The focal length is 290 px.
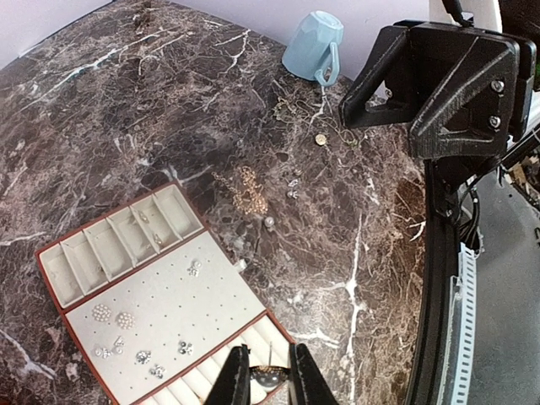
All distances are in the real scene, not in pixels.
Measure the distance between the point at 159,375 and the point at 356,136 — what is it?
0.41 meters

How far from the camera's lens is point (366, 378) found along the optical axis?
0.25 m

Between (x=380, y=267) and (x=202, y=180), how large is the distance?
0.768 ft

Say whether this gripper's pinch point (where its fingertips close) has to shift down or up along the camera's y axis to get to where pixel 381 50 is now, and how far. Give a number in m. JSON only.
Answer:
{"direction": "up", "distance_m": 0.142}

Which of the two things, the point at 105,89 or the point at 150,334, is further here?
the point at 105,89

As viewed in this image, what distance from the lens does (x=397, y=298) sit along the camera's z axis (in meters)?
0.31

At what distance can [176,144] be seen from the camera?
0.32 m

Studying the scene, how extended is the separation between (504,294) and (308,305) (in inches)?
16.28

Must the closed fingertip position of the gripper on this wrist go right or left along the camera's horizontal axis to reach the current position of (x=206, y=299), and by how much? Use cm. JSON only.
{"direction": "left", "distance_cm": 4.9}

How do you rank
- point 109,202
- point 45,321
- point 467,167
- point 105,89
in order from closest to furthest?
point 45,321 → point 109,202 → point 105,89 → point 467,167

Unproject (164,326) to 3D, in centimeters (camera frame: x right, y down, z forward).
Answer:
(-7.8, 9.7, 20.7)

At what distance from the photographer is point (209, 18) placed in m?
0.50

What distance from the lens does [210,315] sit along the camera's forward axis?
223 millimetres

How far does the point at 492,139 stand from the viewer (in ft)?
0.39

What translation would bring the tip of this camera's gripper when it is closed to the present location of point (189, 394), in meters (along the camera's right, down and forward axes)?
(-0.060, 0.094, 0.094)

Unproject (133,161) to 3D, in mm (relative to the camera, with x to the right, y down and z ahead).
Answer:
(-142, -46, 295)

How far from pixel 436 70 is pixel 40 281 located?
1.165 feet

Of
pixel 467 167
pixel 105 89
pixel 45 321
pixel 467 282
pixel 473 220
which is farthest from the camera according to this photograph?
pixel 473 220

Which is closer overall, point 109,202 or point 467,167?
point 109,202

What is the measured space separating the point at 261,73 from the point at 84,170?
1.021ft

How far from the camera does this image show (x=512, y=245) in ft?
1.51

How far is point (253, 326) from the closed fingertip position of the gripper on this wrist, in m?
0.15

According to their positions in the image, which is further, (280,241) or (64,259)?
(280,241)

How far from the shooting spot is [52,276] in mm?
195

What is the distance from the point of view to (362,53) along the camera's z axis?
1.781 feet

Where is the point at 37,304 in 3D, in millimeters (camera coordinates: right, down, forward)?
(-202, 90, 194)

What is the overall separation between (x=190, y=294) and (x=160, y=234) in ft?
0.20
